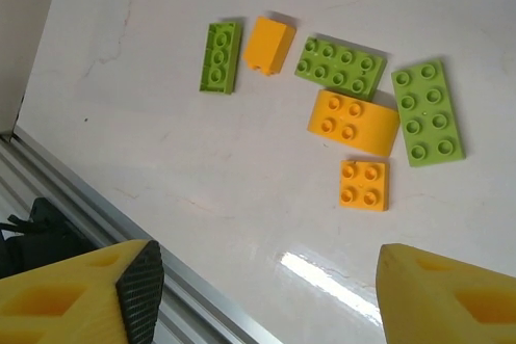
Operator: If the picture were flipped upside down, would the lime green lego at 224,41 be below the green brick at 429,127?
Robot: yes
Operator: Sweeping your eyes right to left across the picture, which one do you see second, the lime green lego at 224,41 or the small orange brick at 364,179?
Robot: the lime green lego
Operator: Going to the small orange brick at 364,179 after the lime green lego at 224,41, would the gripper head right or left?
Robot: right
